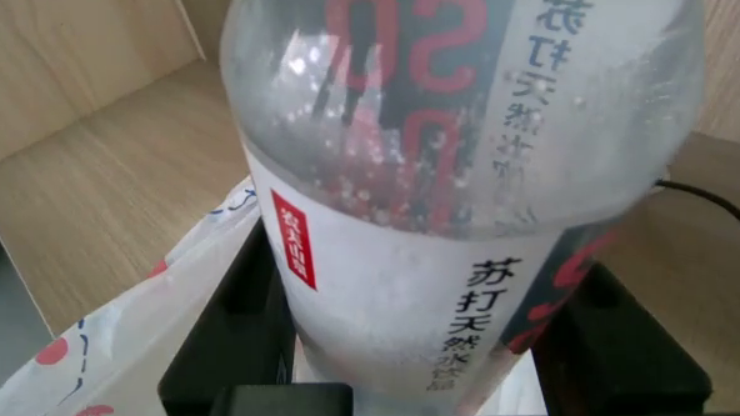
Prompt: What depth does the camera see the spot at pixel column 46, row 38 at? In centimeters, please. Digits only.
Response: 48.6

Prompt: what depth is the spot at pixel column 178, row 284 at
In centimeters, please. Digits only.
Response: 20.7

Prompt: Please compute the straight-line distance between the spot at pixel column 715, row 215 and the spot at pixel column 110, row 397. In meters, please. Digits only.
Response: 0.421

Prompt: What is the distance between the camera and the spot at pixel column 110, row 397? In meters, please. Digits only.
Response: 0.184

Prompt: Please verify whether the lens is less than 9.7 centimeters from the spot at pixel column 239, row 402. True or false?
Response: true

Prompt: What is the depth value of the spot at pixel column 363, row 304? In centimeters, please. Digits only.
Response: 6.4

